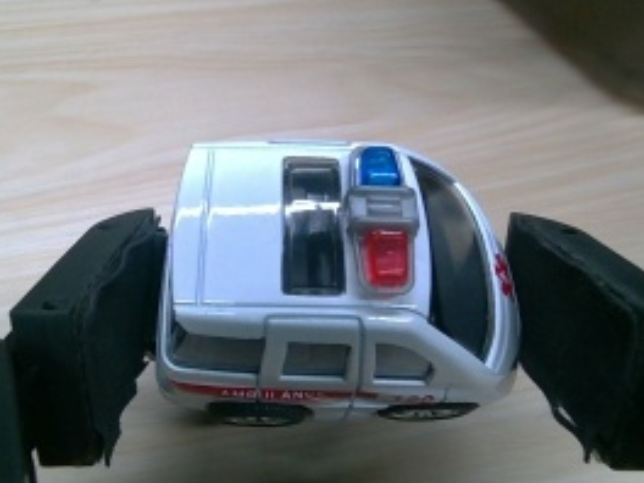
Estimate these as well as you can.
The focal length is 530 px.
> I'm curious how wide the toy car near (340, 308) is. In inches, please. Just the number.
2.0
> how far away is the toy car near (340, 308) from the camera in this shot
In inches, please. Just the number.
2.7
